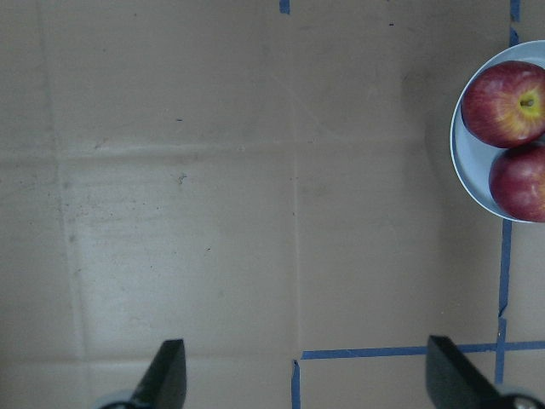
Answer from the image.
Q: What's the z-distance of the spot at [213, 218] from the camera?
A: 425mm
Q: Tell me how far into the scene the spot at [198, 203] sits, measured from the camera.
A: 423mm
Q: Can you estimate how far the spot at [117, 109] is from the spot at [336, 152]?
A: 234mm
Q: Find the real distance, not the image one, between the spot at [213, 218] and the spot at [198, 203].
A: 23mm
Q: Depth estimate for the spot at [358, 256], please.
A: 433mm
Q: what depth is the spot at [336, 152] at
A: 417mm
